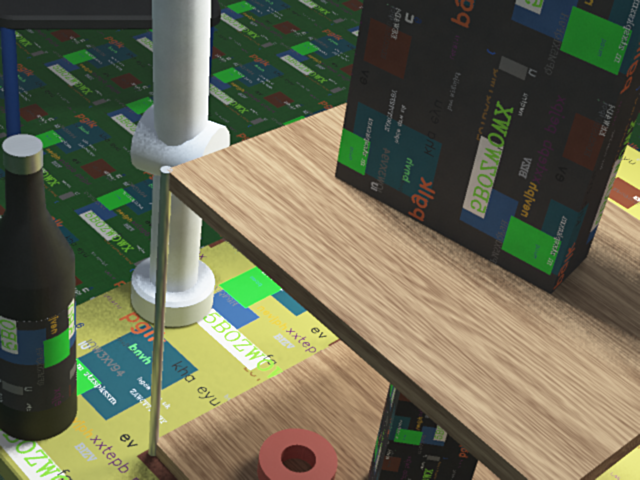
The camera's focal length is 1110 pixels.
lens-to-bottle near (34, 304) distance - 90.8 cm
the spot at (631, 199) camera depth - 144.1 cm
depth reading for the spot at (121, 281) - 221.4 cm
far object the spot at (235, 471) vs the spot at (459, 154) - The spot at (235, 471)
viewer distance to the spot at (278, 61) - 297.3 cm
